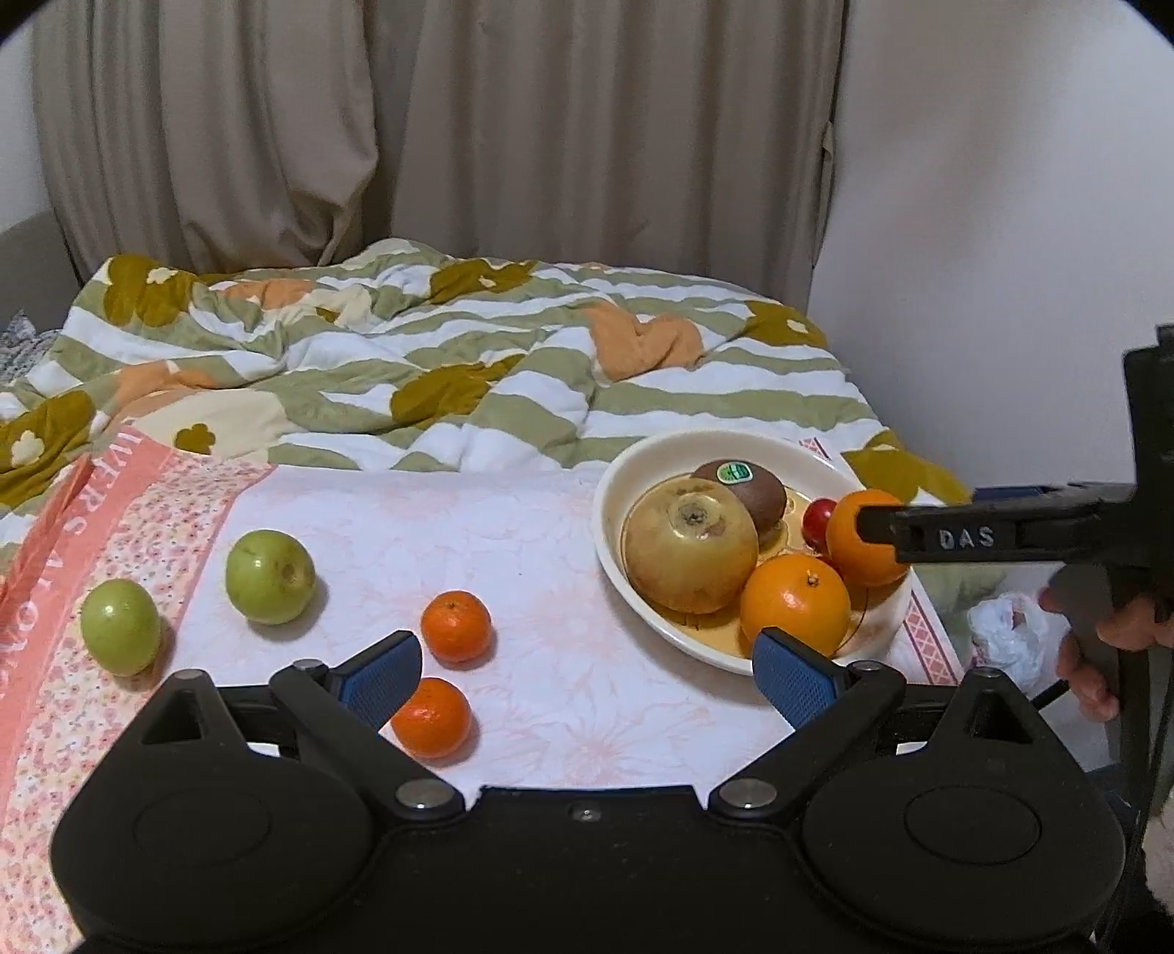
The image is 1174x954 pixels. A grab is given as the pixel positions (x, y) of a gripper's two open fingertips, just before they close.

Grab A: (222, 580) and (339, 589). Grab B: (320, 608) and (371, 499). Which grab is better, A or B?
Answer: A

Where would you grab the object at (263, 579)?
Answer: [[222, 622], [330, 559]]

